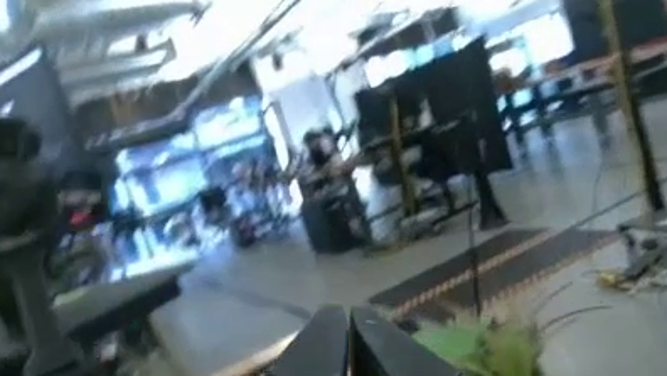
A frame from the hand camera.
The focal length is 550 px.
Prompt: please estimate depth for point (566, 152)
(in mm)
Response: 5742mm.

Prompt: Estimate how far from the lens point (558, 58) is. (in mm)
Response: 5338mm.

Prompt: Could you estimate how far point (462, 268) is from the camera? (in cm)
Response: 400.4cm.

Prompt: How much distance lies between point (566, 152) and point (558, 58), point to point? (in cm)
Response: 98.3cm.

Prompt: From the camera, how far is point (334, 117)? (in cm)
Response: 612.7cm.

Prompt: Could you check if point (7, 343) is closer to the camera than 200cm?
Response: Yes.

